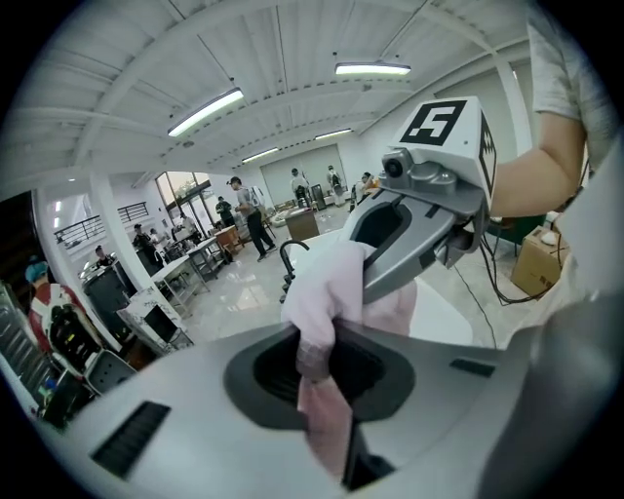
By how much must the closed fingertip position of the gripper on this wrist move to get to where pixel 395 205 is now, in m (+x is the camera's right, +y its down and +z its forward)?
(0.073, -0.097, 0.019)

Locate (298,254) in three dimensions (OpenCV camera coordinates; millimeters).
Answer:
(-125, 45, 1374)

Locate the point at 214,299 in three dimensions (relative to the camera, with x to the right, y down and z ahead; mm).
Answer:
(-1629, 826, 2118)

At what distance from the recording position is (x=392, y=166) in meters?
0.12

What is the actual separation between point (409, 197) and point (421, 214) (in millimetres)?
28

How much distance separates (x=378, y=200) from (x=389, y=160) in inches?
1.63

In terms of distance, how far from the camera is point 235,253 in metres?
3.98

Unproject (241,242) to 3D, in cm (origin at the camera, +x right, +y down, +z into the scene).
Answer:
(-233.1, -26.0, 457.3)

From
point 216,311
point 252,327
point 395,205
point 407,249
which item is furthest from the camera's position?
point 216,311

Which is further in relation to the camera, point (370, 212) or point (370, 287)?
point (370, 212)

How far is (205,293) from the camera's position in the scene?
235.7cm

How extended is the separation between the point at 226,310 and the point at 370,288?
2260 millimetres

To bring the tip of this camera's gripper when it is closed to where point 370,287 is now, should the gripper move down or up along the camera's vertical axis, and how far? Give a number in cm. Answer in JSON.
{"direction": "up", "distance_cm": 2.8}

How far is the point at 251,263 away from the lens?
3064mm

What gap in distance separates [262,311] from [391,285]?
182.1 centimetres

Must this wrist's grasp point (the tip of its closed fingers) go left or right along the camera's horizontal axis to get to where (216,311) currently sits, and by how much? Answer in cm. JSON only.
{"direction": "left", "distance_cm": 138.0}

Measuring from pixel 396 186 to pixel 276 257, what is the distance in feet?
9.77

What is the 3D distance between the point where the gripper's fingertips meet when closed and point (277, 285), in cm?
208.3

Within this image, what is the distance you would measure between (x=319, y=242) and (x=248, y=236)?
4.17 meters

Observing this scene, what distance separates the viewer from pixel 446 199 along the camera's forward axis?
0.09 metres

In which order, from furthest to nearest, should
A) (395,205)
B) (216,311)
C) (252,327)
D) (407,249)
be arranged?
(216,311), (252,327), (395,205), (407,249)

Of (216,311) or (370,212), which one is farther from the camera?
(216,311)

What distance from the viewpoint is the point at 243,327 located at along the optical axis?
1.45 meters

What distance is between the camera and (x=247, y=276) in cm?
257.0

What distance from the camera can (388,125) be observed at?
3.32m

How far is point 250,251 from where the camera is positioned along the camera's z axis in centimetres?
380.1
